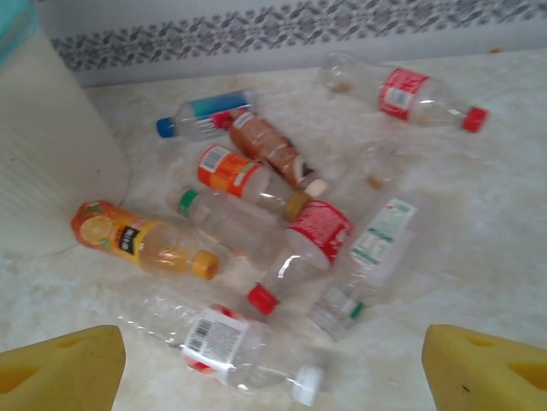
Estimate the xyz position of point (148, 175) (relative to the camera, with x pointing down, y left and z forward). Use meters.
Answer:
(-0.046, 0.195, 0.537)

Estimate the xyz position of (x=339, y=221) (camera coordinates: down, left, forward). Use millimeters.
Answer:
(16, -68, 356)

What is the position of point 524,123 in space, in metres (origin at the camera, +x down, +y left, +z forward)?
(-0.107, -0.329, 0.453)

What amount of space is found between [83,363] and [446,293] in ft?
1.16

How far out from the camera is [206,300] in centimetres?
39.6

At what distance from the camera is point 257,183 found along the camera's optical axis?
41.8cm

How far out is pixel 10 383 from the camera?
71mm

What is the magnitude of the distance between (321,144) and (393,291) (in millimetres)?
234

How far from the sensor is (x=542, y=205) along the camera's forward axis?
0.38 metres

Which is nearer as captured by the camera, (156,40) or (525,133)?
(525,133)

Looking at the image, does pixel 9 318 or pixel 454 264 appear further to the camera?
pixel 9 318

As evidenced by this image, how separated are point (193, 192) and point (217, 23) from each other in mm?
332

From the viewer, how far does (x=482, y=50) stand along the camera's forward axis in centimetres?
56.1

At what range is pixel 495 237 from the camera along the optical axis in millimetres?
372

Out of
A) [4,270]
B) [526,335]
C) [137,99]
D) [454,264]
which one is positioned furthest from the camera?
[137,99]

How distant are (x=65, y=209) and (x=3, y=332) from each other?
0.17 meters

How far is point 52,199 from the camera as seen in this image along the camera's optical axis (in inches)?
16.32

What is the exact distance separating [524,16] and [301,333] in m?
0.56

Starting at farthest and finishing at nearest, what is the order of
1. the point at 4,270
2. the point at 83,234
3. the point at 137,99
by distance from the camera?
the point at 137,99 → the point at 4,270 → the point at 83,234

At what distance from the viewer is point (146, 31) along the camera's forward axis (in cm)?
61.8

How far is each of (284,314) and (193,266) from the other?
112mm

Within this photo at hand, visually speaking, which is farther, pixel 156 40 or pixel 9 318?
pixel 156 40

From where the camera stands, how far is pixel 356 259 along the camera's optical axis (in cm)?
33.0
